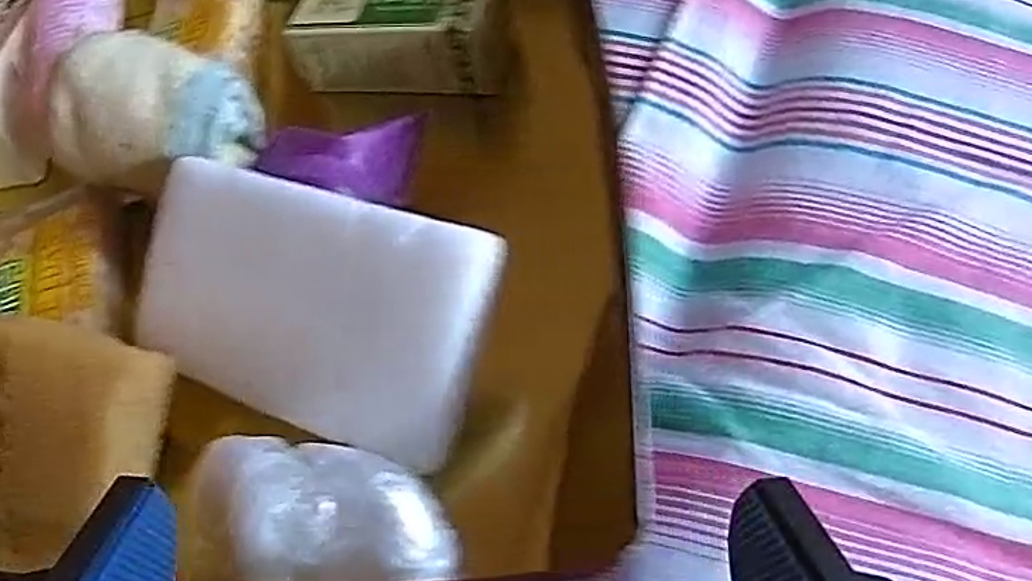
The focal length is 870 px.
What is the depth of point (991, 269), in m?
0.21
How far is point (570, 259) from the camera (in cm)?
24.7
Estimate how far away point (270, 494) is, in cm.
16.5
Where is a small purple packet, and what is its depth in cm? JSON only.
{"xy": [371, 163], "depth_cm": 24.4}
